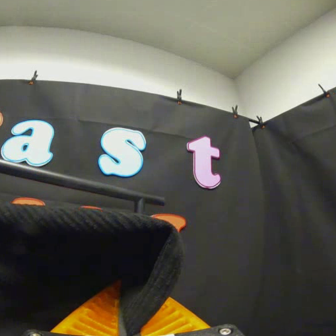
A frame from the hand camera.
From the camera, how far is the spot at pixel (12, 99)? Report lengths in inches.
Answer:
That's 30.8 in.
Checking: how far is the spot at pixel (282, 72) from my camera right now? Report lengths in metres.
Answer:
Depth: 1.565 m.
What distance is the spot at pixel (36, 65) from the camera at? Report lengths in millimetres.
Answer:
951 mm from the camera.
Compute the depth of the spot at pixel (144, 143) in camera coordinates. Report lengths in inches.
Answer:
I'd estimate 36.3 in.
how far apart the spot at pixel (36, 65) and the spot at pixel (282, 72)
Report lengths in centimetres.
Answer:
Roughly 197.7 cm in a straight line.
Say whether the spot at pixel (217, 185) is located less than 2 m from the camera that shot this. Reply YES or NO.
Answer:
YES
